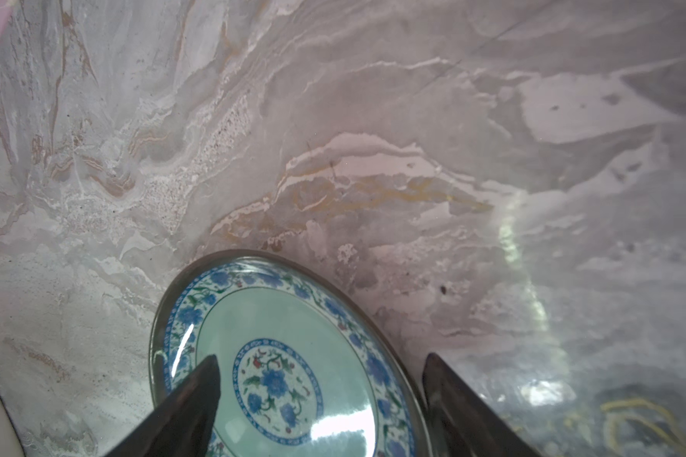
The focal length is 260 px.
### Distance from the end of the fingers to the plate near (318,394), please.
About 3.9 cm

